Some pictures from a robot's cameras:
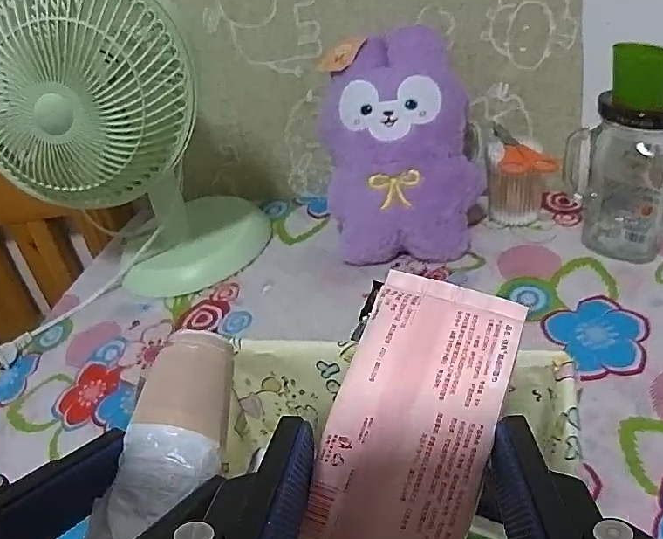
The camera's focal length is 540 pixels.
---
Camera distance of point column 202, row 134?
It's about 60.8 centimetres away.

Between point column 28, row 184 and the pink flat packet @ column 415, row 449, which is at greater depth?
Point column 28, row 184, by depth.

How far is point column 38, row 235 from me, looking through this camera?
71.4 centimetres or so.

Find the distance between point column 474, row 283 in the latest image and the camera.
Roughly 43.7 centimetres.

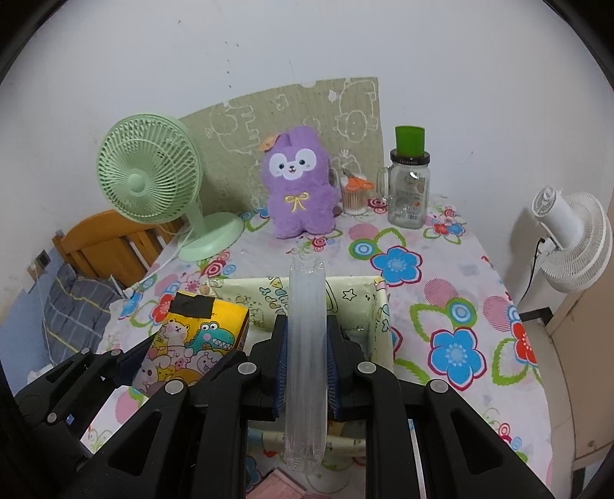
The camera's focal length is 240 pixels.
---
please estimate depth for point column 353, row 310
It's 23.8 centimetres away.

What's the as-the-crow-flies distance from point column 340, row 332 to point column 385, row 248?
They're about 31.3 centimetres apart.

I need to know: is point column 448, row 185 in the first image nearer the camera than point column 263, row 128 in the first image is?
Yes.

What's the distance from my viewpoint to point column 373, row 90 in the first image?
Its depth is about 45.8 centimetres.

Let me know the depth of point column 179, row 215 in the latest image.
That's 39.0 centimetres.

